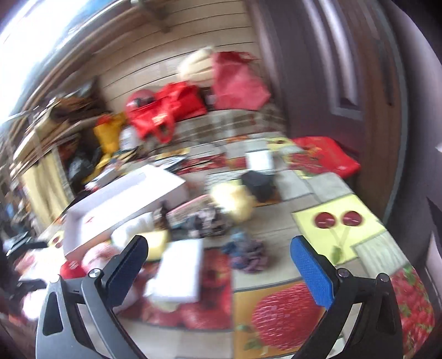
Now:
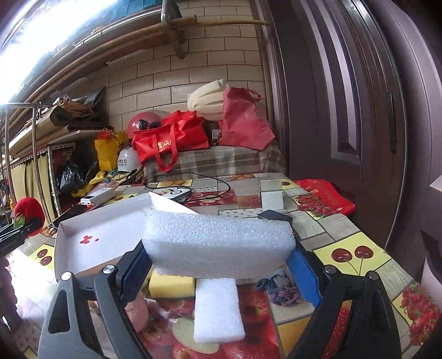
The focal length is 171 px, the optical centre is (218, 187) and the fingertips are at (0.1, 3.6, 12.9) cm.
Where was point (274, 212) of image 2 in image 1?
[255, 173]
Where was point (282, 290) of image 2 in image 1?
[240, 255]
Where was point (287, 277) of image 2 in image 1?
[249, 241]
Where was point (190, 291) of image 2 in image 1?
[159, 254]
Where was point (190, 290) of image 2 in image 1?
[159, 253]
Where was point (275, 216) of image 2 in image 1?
[254, 177]
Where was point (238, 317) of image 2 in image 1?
[195, 280]
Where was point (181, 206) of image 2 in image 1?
[171, 176]
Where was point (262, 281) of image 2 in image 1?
[227, 245]
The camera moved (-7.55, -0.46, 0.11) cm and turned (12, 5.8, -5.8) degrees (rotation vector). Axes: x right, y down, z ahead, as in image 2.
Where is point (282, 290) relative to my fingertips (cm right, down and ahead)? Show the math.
In image 1: (240, 255)
Lens distortion: too large to triangulate
Depth: about 16.0 cm
Right of the camera: about 7.3 cm
Down from the camera: about 11.8 cm
Offset = (right, down, depth) - fingertips = (7.3, 11.8, 16.0) - (0.1, 3.6, 12.9) = (7.2, 8.2, 3.1) cm
Would the fingertips close on that exact spot? no
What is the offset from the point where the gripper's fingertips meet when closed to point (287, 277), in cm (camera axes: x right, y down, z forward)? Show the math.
In image 1: (249, 241)
Lens distortion: too large to triangulate
Depth: about 16.7 cm
Right of the camera: about 8.0 cm
Down from the camera: about 10.4 cm
Offset = (right, down, depth) - fingertips = (8.0, 10.4, 16.7) - (0.1, 3.6, 12.9) = (7.9, 6.8, 3.8) cm
Would the fingertips close on that exact spot? no
